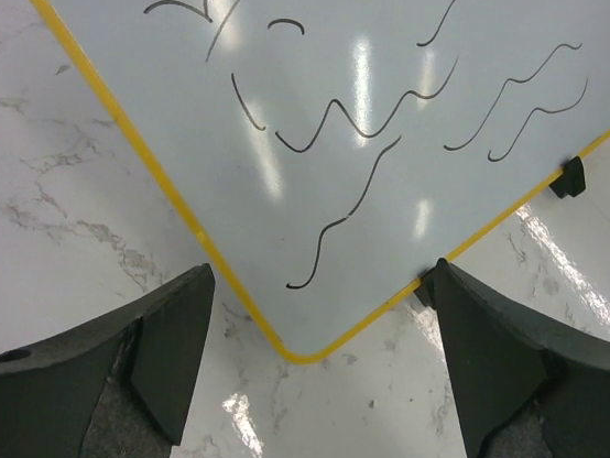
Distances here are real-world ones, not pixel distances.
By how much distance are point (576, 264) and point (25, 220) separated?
0.414m

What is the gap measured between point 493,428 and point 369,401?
0.214 metres

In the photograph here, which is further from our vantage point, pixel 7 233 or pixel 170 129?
pixel 7 233

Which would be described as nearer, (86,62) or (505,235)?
(86,62)

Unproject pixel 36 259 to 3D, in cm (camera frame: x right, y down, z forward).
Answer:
(-18.8, 2.1, 31.0)

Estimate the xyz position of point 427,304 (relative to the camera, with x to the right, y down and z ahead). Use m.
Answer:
(0.087, 0.053, 0.303)

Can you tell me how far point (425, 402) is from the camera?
11.68 inches

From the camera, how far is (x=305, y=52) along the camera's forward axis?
0.719 feet

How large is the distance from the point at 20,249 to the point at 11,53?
16.2 centimetres

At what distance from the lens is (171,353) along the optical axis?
11.3cm

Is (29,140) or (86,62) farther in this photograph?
(29,140)

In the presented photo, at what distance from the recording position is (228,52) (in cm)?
20.5

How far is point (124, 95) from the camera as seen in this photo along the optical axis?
7.63 inches

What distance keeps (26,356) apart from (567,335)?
0.327ft

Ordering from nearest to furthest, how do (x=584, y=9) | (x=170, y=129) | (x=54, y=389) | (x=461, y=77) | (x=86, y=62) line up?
1. (x=54, y=389)
2. (x=86, y=62)
3. (x=170, y=129)
4. (x=461, y=77)
5. (x=584, y=9)

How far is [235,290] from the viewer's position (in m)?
0.241

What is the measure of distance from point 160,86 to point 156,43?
0.018 m

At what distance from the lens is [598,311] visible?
1.044 ft

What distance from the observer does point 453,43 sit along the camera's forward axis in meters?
0.250

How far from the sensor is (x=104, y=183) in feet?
1.068

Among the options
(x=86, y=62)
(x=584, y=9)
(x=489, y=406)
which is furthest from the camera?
(x=584, y=9)

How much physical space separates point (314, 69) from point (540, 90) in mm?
170

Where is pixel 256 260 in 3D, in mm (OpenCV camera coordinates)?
(-27, 17, 241)
